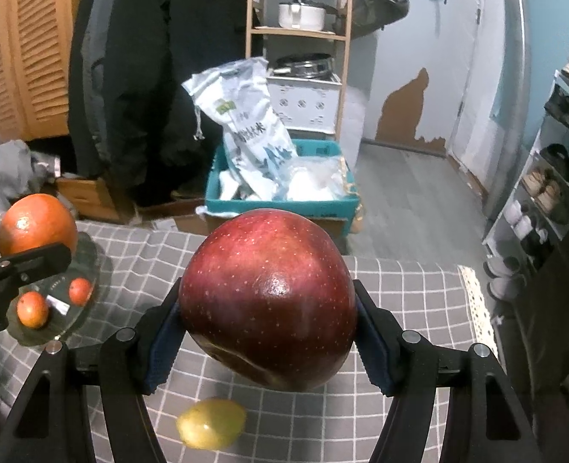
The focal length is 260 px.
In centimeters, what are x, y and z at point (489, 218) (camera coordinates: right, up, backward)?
(114.9, 5.4, -113.7)

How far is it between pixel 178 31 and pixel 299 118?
0.43 meters

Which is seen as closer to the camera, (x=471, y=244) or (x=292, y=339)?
(x=292, y=339)

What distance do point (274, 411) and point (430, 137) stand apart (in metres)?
1.85

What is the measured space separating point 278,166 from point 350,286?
56.9 centimetres

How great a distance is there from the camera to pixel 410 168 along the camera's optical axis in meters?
1.45

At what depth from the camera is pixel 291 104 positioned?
28.00 inches

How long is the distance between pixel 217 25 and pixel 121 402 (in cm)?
81.1

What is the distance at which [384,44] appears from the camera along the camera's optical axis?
45.67 inches

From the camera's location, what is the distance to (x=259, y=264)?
0.08m

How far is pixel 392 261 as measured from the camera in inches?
16.65

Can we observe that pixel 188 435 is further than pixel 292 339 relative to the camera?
Yes

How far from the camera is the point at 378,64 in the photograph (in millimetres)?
1255

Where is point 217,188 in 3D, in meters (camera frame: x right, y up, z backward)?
(-0.169, 0.109, -0.646)

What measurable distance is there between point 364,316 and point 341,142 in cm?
117.4

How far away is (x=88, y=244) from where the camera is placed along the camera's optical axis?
0.38 meters

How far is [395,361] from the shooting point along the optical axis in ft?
0.21

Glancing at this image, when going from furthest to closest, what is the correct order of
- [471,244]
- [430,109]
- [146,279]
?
[430,109] > [471,244] > [146,279]

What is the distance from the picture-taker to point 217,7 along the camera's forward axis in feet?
1.79

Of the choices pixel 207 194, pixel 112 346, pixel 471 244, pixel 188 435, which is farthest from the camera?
pixel 471 244

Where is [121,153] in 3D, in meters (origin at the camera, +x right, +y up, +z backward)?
(-0.416, 0.195, -0.559)

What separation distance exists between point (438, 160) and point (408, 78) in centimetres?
60.8

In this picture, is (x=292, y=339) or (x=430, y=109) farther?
(x=430, y=109)
